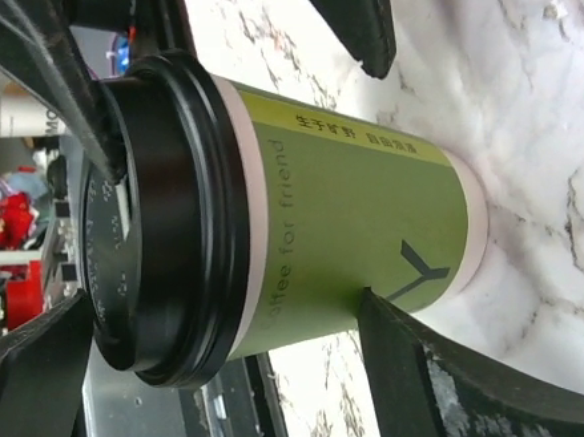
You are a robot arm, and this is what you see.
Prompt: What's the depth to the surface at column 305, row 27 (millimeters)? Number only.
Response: 274

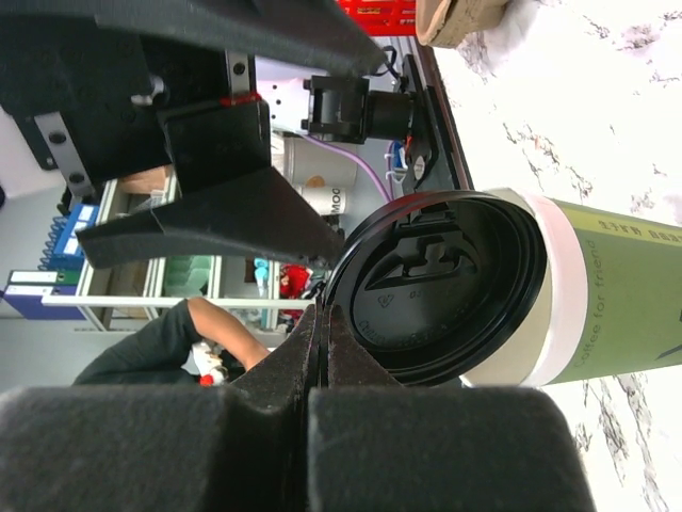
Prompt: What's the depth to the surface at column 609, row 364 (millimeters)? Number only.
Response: 165

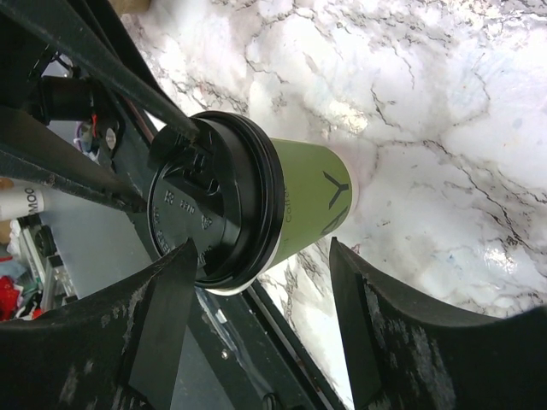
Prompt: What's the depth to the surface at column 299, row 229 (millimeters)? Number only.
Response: 172

